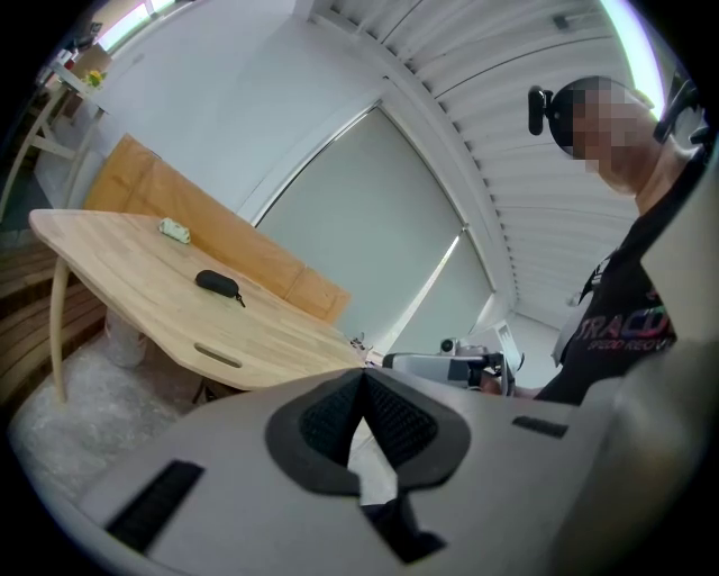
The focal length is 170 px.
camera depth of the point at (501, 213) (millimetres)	1773
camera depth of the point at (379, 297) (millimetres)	1618
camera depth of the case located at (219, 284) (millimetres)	491
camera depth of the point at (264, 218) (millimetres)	1006
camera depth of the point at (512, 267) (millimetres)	2500
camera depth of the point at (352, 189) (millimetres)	1236
